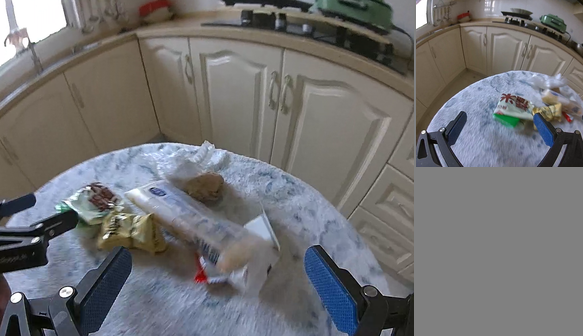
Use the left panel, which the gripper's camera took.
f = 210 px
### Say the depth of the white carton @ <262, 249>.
14.8 centimeters

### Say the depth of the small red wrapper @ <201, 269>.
16.7 centimeters

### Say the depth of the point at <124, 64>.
95.7 centimeters

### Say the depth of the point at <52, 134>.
83.0 centimeters

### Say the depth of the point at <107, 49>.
84.2 centimeters

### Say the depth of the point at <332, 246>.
16.7 centimeters

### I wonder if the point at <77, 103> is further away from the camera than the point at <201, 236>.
yes

